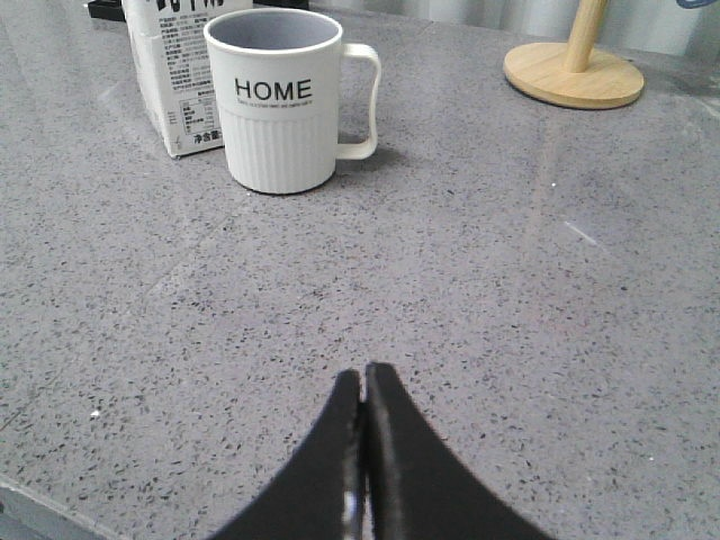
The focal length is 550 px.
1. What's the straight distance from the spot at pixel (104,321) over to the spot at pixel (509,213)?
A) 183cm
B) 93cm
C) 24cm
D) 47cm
C
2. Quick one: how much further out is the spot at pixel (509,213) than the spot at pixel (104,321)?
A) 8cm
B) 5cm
A
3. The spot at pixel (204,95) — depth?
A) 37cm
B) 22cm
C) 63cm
A
